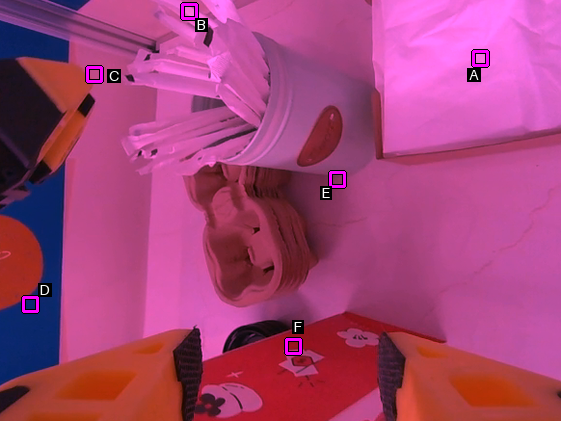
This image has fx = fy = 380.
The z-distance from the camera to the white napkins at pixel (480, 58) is 272 mm.
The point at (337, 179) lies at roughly 416 mm from the camera.
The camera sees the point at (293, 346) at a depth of 304 mm.
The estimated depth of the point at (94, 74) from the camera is 717 mm.
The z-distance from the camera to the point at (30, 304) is 665 mm.
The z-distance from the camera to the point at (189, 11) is 277 mm.
